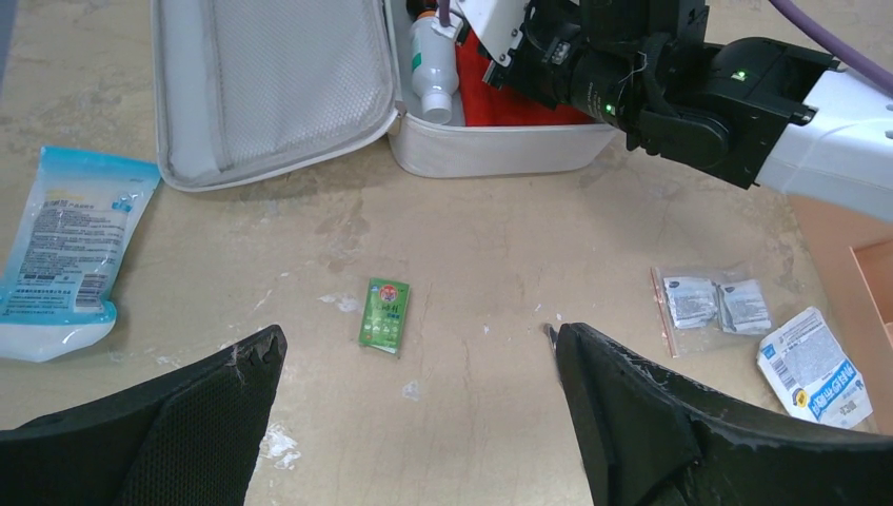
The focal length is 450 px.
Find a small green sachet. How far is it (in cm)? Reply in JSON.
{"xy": [384, 314], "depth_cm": 37.7}
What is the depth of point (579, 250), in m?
0.450
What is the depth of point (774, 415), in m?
0.080
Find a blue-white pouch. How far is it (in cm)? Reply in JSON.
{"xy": [68, 248], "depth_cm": 35.2}
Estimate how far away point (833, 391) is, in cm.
43.5
